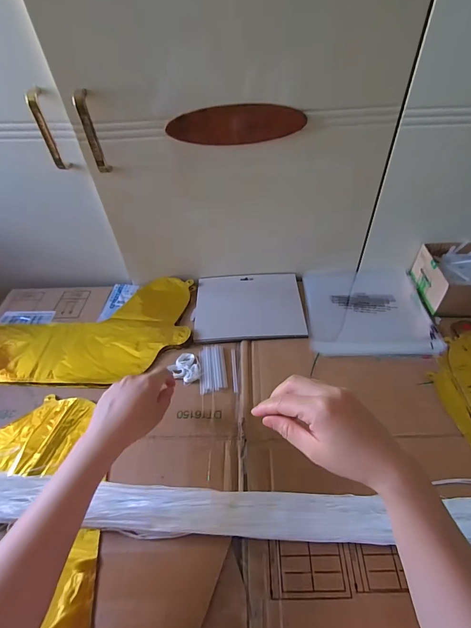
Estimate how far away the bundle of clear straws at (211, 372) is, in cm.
51.4
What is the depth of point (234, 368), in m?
0.510
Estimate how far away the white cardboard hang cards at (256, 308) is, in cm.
59.5
